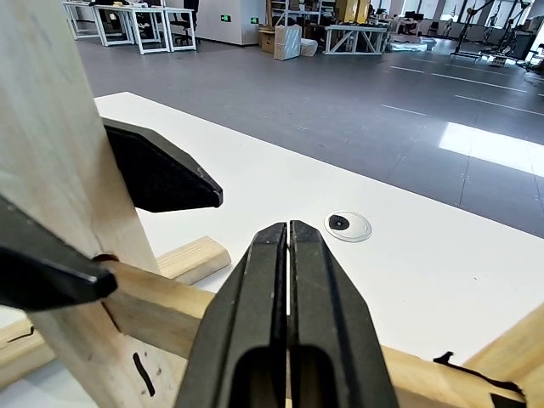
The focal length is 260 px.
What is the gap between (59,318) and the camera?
0.272 feet

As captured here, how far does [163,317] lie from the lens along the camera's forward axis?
8.5cm

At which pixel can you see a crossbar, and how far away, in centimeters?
(166, 308), 8.3 centimeters

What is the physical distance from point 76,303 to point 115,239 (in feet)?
0.153

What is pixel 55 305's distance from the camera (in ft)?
0.200

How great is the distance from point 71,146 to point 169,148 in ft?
0.098

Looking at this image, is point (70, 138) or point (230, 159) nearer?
point (70, 138)

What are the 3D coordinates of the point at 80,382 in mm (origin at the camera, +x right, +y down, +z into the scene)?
(-80, 66, 102)

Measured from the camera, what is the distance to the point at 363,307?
0.215ft

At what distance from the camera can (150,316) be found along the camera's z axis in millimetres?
87

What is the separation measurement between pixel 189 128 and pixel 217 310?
1.558 feet

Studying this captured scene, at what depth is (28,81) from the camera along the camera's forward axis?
6.4 centimetres

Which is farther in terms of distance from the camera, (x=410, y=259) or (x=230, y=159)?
(x=230, y=159)

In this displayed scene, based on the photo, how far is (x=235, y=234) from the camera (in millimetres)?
278

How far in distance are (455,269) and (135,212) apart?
0.904 ft

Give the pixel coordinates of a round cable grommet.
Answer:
(348, 225)

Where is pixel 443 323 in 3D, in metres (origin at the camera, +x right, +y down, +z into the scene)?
(0.130, 0.087, 0.210)

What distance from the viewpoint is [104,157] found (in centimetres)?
9.2
